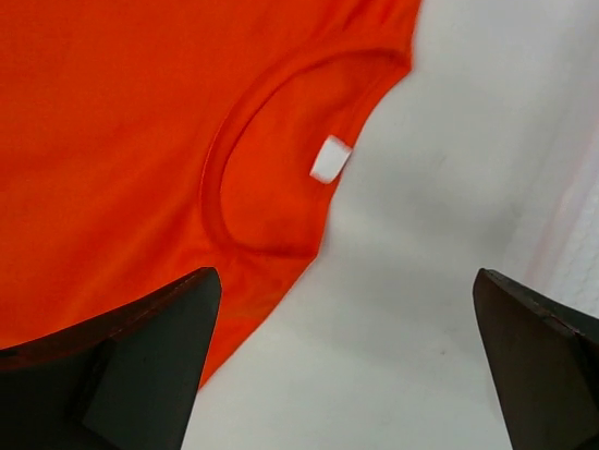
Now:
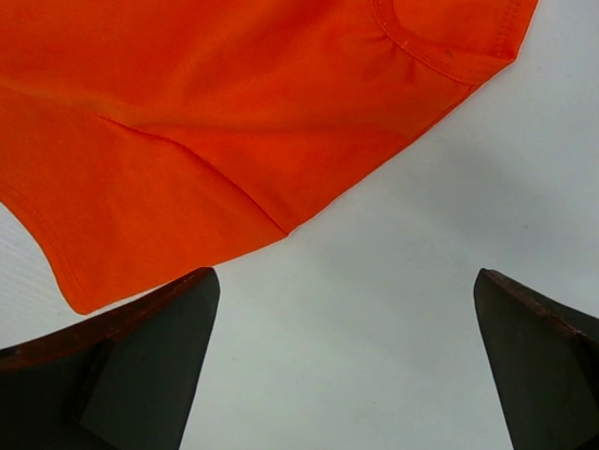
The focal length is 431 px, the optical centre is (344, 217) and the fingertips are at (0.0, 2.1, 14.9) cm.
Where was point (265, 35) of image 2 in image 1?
[132, 270]
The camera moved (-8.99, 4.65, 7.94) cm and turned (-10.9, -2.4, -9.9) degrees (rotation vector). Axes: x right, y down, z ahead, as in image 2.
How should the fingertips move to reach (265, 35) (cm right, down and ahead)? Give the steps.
In image 1: (132, 270)
Lens distortion: small
With the camera's turn undone = (132, 270) rotated by (10.9, 2.4, 9.9) degrees = (155, 153)
Parallax in y = 153 − 35 = 118 px
Pixels from centre = 153 − 217 = -64 px
Depth = (focal length × move down − pixels from centre × move ahead) ÷ parallax = (431 × 4.65 − (-64) × 7.94) ÷ 118 = (2004.15 − (-508.16)) ÷ 118 = 2512.31 ÷ 118 = 21.3 cm
Right of the camera = (x − centre x) × depth ÷ focal length = (265 − 344) × 21.3 ÷ 431 = -3.9 cm
Down from the camera = (y − centre y) × depth ÷ focal length = (35 − 217) × 21.3 ÷ 431 = -9.0 cm
Offset = (right, down, depth) − fingertips = (-3.9, -9.0, 21.3) − (0.0, 2.1, 14.9) = (-3.9, -11.1, 6.4) cm
Between the fingers? no
